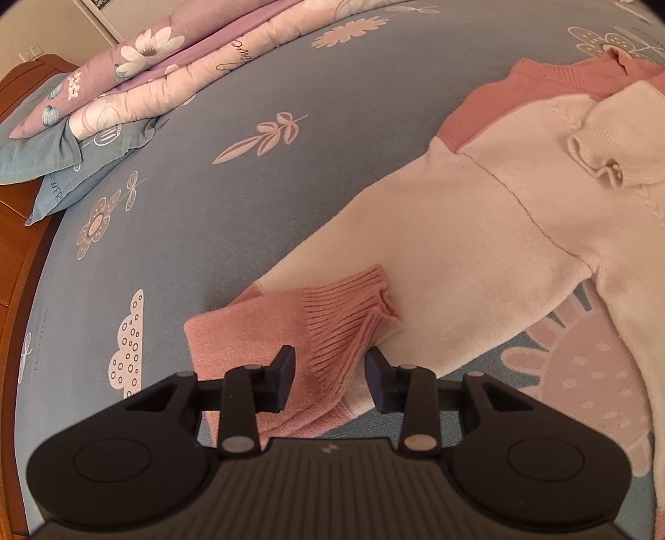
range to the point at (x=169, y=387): 3.2 inches.
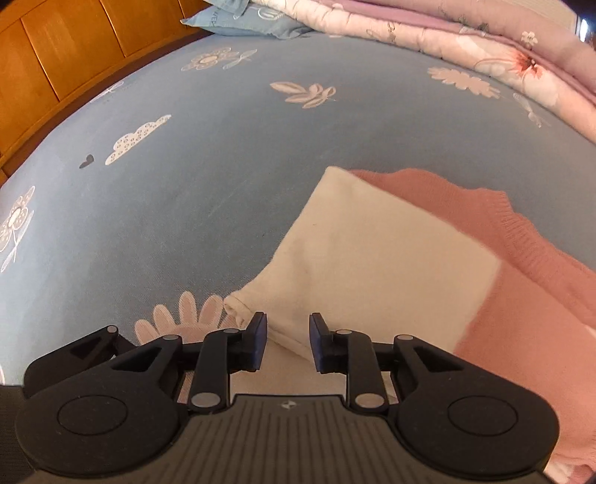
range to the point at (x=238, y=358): 3.6 inches.
